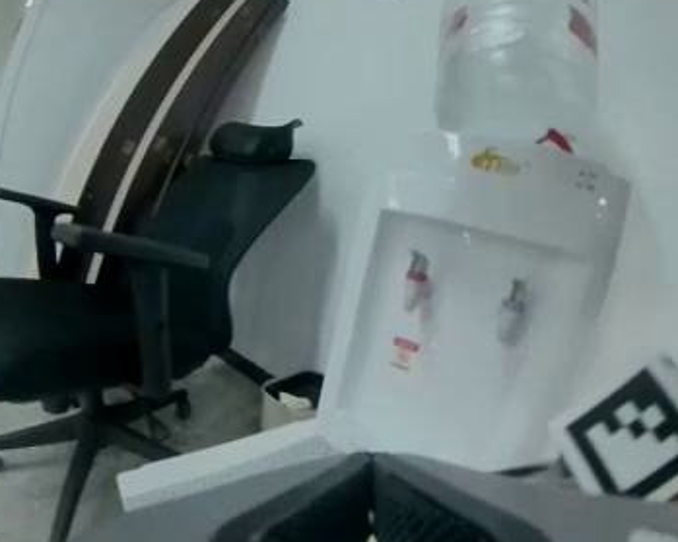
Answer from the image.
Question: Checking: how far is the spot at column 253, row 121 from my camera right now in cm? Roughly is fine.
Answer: Approximately 116 centimetres.

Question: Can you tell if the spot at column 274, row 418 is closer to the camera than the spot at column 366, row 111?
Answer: Yes.

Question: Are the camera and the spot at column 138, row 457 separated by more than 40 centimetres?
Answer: Yes.

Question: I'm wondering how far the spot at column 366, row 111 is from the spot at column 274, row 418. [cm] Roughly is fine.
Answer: Approximately 97 centimetres.

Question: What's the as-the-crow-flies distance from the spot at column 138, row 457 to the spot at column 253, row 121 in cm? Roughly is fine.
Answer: Approximately 125 centimetres.

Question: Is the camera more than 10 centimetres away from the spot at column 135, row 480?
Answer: Yes.

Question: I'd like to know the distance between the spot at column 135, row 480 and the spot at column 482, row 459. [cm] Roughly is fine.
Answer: Approximately 41 centimetres.

